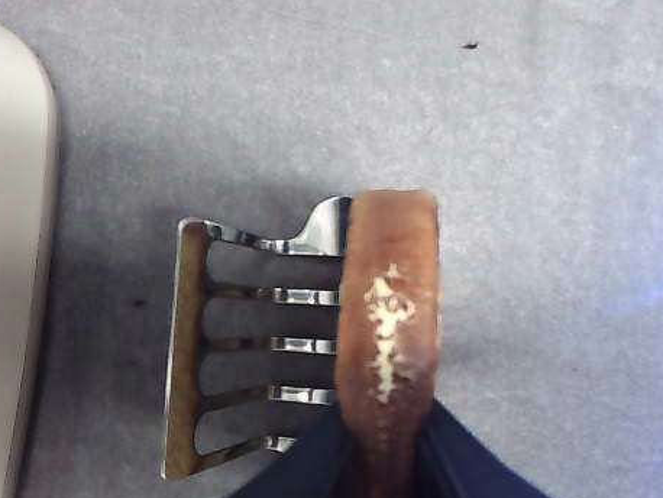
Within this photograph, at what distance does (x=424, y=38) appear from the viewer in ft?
0.857

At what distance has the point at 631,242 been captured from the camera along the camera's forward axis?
23.7cm

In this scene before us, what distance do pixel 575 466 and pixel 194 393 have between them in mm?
140

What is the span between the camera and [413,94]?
26.0 cm

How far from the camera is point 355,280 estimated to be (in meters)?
0.106

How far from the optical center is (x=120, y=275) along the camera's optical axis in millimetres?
279

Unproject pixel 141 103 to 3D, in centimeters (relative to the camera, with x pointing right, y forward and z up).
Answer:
(-7.8, 28.4, 6.0)

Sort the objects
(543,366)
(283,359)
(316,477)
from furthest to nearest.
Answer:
(283,359) → (543,366) → (316,477)

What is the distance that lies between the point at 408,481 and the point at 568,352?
0.510ft

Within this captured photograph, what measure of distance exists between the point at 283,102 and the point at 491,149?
8.6 centimetres

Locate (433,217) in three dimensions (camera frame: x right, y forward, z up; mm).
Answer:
(18, 113, 5)

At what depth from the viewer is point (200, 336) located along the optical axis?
255 millimetres

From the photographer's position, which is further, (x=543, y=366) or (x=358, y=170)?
(x=358, y=170)

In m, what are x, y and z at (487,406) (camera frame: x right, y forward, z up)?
(0.059, 0.243, -0.059)

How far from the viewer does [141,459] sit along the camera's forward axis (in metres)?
0.269

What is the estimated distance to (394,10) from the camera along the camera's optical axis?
26.5 centimetres

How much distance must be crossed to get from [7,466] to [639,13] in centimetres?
28.9

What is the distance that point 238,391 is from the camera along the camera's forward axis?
0.262 meters

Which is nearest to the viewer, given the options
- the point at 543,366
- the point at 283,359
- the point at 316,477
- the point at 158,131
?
the point at 316,477

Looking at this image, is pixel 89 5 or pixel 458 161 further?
pixel 89 5

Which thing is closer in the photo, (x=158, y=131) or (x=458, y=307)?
(x=458, y=307)

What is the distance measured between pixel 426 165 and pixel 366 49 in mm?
53

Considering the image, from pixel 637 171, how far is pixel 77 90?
229mm
